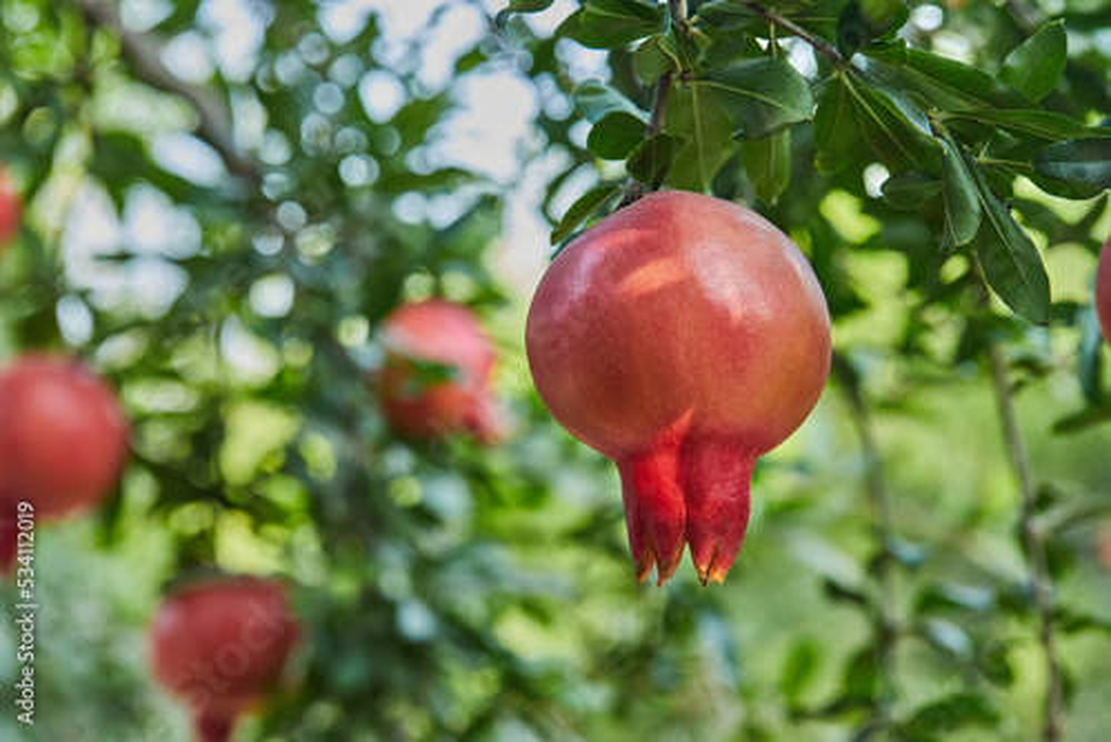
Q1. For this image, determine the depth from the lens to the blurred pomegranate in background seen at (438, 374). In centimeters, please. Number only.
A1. 96.6

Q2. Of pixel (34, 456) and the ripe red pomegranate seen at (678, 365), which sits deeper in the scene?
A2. pixel (34, 456)

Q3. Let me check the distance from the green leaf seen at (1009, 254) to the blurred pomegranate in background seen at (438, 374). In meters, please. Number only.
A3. 0.469

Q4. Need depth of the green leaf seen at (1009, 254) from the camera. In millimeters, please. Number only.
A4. 540

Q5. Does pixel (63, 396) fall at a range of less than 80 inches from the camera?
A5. yes

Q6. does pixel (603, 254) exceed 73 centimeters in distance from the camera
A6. no

